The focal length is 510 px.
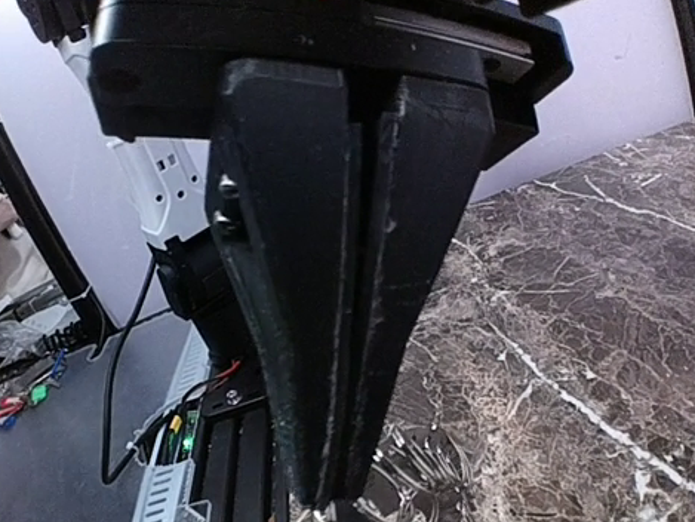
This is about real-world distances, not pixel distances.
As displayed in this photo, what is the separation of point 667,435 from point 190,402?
39.8 cm

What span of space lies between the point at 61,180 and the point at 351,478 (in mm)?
674

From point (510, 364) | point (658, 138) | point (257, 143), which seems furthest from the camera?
point (658, 138)

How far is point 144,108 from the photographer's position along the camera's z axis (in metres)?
0.09

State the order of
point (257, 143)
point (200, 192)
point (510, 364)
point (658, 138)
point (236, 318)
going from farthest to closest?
point (658, 138), point (236, 318), point (200, 192), point (510, 364), point (257, 143)

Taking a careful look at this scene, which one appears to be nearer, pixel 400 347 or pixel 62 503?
pixel 400 347

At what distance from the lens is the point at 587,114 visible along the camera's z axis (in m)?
0.68

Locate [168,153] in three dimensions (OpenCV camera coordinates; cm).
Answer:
(-14.2, -8.8, 38.3)

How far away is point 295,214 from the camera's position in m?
0.08

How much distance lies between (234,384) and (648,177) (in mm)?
515

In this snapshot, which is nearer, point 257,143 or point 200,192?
point 257,143

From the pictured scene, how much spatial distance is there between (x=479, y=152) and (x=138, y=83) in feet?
0.20

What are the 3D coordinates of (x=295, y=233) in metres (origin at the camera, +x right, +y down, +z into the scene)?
(-0.008, -0.004, 0.080)

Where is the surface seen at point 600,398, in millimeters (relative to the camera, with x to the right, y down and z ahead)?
(164, 84, 290)

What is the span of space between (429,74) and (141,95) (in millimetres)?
52

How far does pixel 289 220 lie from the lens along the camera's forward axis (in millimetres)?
79

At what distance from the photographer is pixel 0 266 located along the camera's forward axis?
3.678ft

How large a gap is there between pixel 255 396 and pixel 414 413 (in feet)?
0.47

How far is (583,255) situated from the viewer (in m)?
0.44

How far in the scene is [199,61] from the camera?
0.253ft

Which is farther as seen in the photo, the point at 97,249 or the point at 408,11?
the point at 97,249

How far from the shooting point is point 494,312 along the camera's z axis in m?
0.42

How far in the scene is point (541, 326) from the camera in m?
0.38
